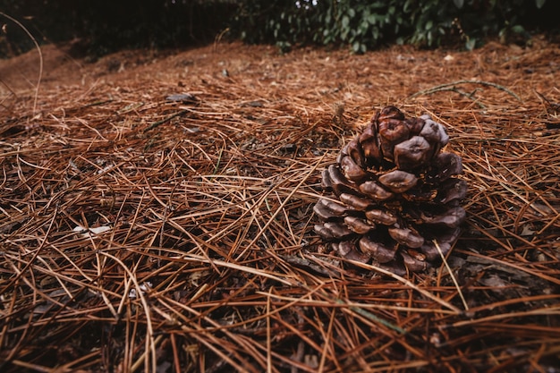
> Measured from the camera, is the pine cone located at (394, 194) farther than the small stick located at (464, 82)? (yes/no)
no
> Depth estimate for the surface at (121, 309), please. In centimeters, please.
Around 25.3 cm.
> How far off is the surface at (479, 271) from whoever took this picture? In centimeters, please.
Approximately 26.0 cm.
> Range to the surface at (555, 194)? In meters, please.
I'd say 0.309 m.
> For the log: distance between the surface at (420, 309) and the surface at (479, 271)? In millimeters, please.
Close to 58 mm.
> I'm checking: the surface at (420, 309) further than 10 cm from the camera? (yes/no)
yes
